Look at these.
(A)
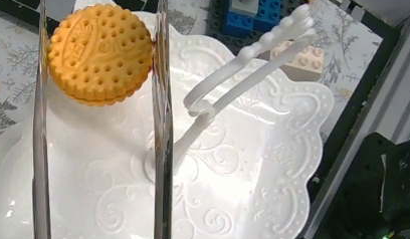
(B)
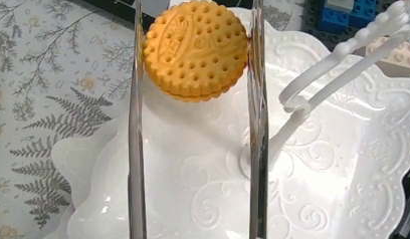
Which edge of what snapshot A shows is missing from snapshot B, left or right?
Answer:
right
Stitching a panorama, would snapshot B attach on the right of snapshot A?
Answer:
no
